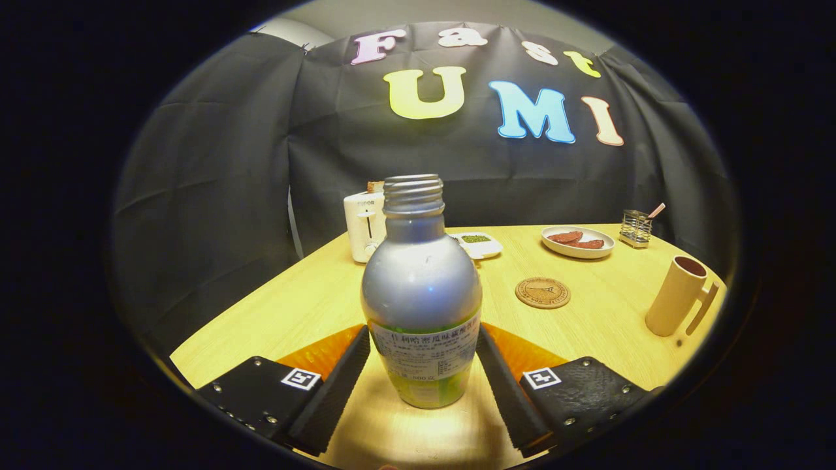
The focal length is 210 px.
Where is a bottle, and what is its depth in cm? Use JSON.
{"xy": [421, 294], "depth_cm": 9.1}
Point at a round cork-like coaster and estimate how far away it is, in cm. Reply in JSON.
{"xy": [542, 292], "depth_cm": 27.1}
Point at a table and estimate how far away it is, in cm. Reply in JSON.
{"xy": [293, 307], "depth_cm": 29.1}
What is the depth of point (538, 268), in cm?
35.0
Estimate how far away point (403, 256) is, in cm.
9.9
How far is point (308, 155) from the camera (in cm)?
68.4
